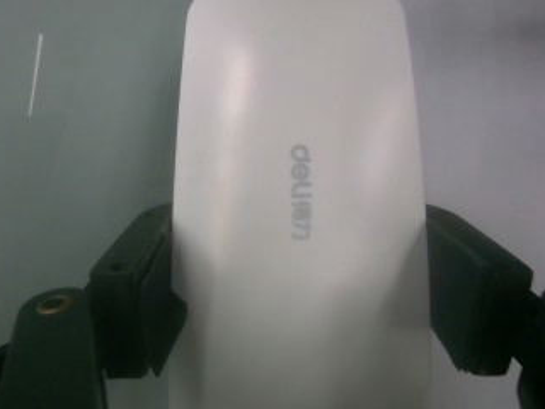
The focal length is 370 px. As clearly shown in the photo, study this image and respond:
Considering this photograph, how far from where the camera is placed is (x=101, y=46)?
0.33m

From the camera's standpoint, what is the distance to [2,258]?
0.732 ft

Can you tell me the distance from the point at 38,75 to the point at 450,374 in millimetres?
373

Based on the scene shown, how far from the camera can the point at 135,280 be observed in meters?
0.07

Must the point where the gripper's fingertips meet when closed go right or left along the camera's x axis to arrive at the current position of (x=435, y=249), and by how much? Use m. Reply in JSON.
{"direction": "right", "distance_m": 0.032}

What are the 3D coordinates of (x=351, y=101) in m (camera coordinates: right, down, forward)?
(0.019, -0.025, 0.089)

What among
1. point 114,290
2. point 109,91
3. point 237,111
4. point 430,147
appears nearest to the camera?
point 114,290

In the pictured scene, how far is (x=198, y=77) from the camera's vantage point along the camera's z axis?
0.09m

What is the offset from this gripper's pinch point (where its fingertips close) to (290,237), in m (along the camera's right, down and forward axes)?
(-0.001, 0.000, -0.027)

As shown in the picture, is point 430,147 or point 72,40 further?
point 72,40

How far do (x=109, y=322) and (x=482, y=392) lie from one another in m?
0.17

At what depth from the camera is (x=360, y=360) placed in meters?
0.08

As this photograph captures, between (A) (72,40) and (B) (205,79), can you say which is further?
(A) (72,40)

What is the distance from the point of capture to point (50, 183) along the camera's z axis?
25.1 centimetres

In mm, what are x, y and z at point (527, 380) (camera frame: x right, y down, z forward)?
(46, 32, 68)

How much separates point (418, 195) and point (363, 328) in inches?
1.30

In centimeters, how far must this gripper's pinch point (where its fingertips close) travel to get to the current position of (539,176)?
18.1

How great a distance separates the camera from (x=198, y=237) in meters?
0.09

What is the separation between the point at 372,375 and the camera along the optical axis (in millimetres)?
82

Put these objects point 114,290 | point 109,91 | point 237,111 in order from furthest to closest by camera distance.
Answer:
1. point 109,91
2. point 237,111
3. point 114,290

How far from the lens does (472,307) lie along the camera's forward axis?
71 mm

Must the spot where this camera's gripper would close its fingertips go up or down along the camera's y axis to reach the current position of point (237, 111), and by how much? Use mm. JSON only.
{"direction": "up", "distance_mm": 30}

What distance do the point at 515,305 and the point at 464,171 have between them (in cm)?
17.1

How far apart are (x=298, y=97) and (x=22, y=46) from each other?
376 mm

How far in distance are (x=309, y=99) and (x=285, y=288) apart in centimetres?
4.5

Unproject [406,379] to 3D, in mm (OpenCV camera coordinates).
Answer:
(30, 39, 83)

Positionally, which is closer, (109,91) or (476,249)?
(476,249)
